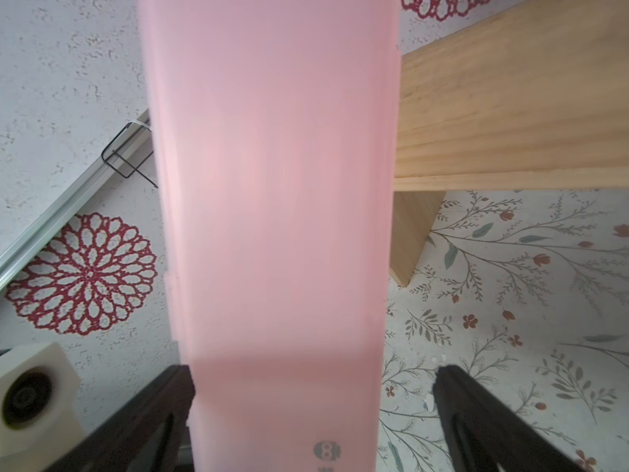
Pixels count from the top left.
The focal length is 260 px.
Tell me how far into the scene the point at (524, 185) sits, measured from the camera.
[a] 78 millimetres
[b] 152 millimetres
b
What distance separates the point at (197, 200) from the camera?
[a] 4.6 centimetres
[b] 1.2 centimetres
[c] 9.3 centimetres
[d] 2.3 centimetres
c
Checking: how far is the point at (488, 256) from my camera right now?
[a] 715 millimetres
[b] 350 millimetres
b
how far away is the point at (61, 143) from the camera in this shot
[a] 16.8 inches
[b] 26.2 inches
a
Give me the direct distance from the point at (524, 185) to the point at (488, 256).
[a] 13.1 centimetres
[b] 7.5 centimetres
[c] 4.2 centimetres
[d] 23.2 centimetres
d
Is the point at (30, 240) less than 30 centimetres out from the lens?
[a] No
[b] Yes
a
